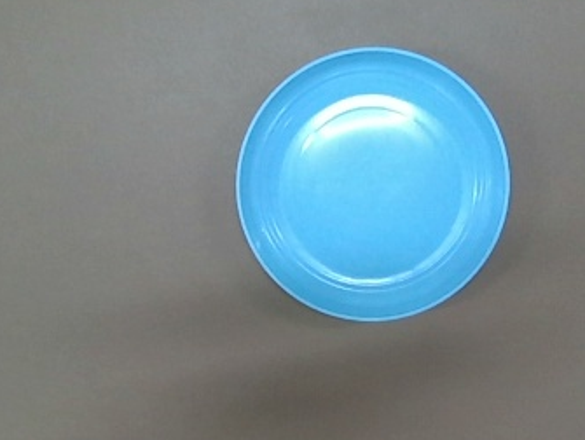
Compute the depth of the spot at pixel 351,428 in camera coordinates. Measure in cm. 53.2 cm.
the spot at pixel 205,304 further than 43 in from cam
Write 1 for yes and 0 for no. 0
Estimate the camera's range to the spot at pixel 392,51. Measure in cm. 47.6 cm.
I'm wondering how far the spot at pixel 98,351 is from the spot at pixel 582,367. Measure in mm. 384 mm.
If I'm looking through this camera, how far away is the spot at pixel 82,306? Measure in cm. 53.1 cm.
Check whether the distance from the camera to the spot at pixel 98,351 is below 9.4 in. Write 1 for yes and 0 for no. 0
